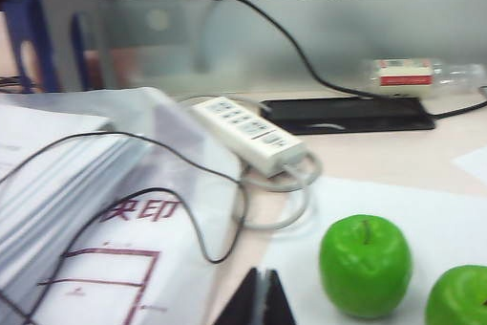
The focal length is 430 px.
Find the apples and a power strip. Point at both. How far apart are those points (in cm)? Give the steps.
Apples: pixel (365, 266), depth ≈ 33.4 cm
Power strip: pixel (247, 134), depth ≈ 55.4 cm
Gap across the image ≈ 14.7 cm
Depth gap = 55.4 − 33.4 = 22.0 cm
Straight-line distance = √(gap across the image² + depth gap²) = √(14.7² + 22.0²) = 26.5 cm
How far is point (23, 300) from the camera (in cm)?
34.1
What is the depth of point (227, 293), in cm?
39.0
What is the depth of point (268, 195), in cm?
51.0
